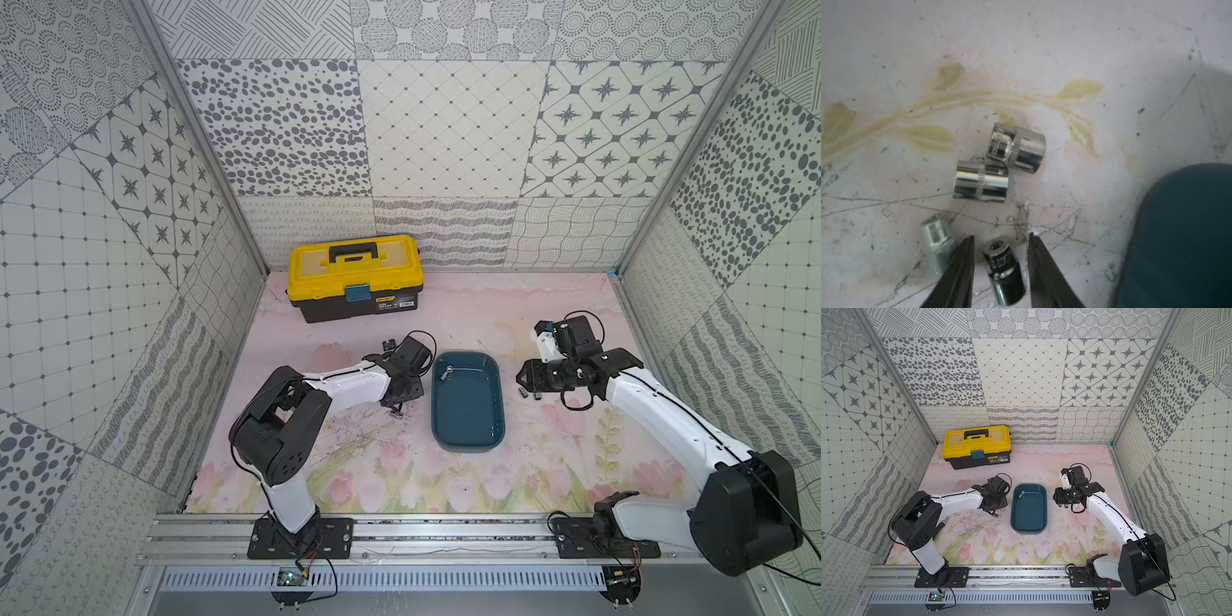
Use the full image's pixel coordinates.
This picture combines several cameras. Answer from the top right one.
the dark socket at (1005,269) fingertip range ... 1.0 cm
